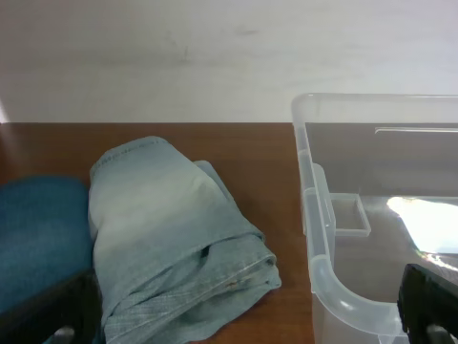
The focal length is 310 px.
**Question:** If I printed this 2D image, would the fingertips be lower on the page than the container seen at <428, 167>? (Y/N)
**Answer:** Y.

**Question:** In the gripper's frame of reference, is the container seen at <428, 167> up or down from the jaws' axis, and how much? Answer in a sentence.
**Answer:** It's 8.9 cm down.

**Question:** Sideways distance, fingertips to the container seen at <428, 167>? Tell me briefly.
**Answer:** 21.6 cm right to line up with the container.

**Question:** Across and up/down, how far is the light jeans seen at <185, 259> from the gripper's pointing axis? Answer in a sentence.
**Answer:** Move 5.6 cm left and 10.8 cm down.

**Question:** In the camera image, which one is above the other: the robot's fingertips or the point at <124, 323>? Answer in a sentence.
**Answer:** The robot's fingertips appear above the point at <124, 323> in the camera image.

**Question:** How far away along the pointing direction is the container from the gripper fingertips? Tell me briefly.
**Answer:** 27.3 cm more.

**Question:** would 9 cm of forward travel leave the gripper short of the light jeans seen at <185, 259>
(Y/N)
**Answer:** Y

